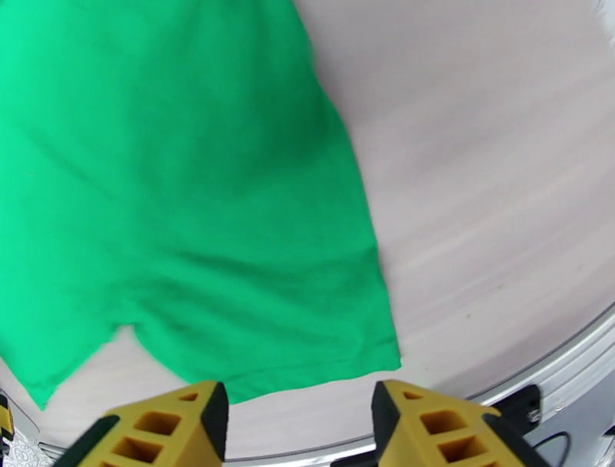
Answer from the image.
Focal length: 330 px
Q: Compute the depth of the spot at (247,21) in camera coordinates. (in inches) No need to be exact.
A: 5 in.
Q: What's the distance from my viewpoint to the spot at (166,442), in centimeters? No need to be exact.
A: 5 cm, roughly.
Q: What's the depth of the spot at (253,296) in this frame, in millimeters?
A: The depth is 178 mm.
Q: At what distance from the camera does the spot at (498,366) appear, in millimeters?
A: About 181 mm from the camera.
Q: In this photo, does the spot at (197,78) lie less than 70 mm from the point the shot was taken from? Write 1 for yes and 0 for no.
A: 0
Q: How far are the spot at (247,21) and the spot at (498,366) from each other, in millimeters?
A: Somewhere around 261 mm.
